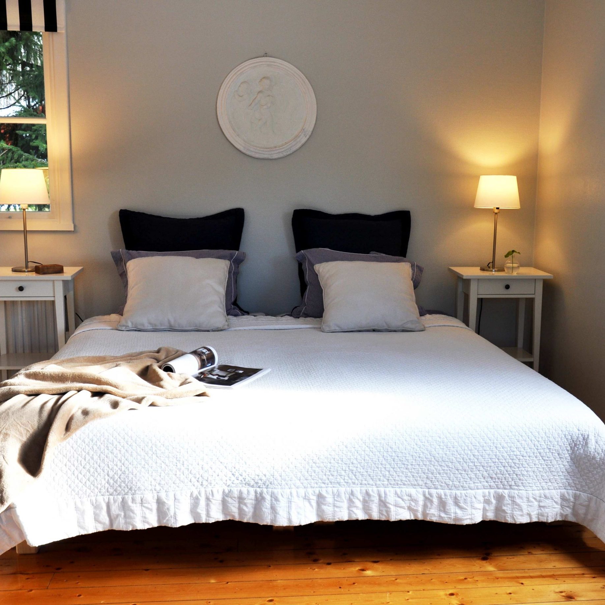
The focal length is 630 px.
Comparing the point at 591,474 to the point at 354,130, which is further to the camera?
the point at 354,130

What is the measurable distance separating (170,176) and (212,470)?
230 centimetres

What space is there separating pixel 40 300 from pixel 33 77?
130cm

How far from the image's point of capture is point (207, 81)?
375 cm

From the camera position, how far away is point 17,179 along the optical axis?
3367mm

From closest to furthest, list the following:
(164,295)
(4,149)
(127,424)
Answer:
1. (127,424)
2. (164,295)
3. (4,149)

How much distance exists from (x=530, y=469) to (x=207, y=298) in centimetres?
176

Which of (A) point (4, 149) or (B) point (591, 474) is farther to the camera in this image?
(A) point (4, 149)

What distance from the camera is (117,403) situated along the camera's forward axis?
6.77ft

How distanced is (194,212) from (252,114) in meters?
0.68

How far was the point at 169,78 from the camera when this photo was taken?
3729 millimetres

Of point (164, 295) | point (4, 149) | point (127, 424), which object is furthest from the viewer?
point (4, 149)

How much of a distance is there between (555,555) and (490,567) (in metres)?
0.25

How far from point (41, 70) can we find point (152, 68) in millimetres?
637

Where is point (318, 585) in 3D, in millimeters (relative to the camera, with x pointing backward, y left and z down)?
(-1972, -50, 879)

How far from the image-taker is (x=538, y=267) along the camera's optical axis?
4.00m

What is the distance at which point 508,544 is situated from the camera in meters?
2.22

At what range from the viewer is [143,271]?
3232 mm

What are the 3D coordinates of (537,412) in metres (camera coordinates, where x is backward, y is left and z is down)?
(-2.09, -0.77, 0.36)

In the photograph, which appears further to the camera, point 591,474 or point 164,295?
point 164,295

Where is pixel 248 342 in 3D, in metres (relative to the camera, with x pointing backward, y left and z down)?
(-2.88, 0.24, 0.18)

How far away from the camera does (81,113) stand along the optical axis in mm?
3709

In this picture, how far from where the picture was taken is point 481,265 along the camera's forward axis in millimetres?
4031
